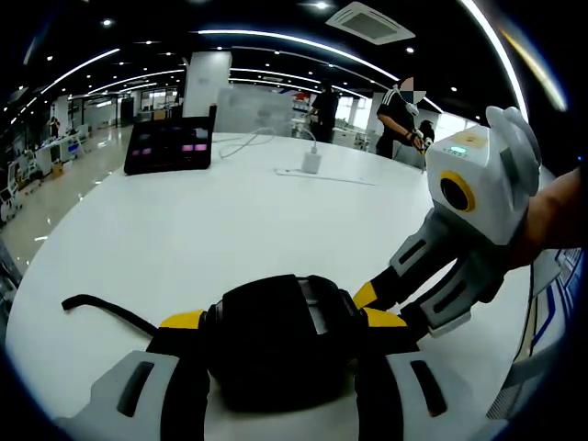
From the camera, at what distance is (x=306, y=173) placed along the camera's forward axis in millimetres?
486

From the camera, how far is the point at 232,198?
0.322 m

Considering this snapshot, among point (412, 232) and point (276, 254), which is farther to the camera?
point (412, 232)

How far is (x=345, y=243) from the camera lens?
27.4 cm

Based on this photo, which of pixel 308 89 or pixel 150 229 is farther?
pixel 308 89

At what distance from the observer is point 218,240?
22.9 cm

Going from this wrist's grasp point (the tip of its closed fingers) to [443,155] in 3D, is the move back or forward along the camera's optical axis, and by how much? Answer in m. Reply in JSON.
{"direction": "back", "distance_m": 0.040}

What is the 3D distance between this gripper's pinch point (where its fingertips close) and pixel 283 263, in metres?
0.106

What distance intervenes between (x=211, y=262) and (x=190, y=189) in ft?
0.631

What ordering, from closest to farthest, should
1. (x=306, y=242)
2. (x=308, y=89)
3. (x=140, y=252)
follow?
1. (x=140, y=252)
2. (x=306, y=242)
3. (x=308, y=89)

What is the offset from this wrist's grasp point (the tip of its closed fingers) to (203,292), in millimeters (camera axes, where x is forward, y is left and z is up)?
(48, 84, -7)

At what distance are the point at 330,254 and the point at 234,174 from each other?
0.290 m

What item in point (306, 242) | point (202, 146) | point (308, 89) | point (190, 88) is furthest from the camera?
point (308, 89)

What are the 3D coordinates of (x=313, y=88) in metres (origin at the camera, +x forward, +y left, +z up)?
(4.794, -0.746, 4.068)

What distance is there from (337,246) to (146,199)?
1.073 feet

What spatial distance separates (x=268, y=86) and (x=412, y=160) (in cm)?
539.1

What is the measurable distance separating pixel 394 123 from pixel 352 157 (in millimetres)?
691

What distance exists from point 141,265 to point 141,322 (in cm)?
8.8

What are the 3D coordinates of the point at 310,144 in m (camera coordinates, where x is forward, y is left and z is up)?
(0.910, -0.110, 0.395)

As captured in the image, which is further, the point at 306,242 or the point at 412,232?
the point at 412,232

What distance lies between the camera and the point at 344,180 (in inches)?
20.14

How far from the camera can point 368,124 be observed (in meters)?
4.924

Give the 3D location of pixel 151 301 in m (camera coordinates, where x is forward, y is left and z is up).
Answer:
(0.137, 0.128, -0.073)

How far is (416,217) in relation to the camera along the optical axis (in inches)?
16.06

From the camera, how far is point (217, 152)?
22.07 inches

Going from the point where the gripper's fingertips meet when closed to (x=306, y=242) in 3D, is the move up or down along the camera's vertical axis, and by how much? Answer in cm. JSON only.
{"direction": "up", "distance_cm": 3.4}

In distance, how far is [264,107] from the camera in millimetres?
959
